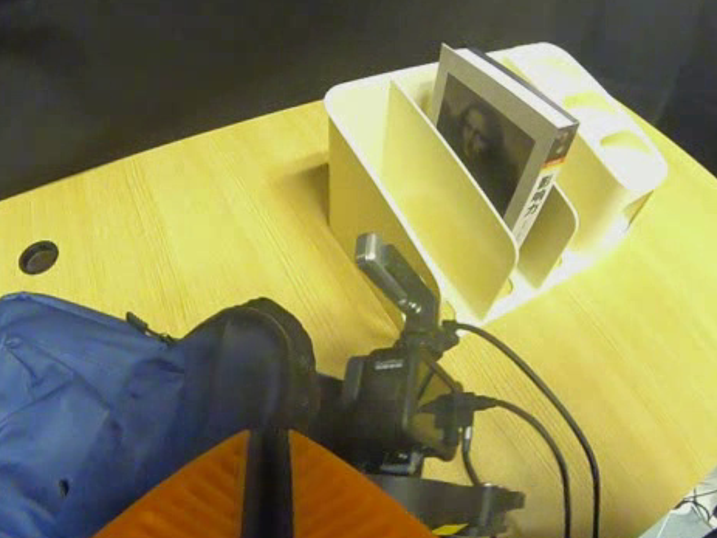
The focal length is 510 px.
Query: Give a pixel on the pale wooden table, and its distance along the optical axis in inches.
Result: [197, 211], 22.0 inches
Query: Depth reading at the book (inches)?
Result: 15.8
Query: is there a blue schoolbag here
Result: Yes.
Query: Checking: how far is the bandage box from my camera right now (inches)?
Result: No bandage box in this image.
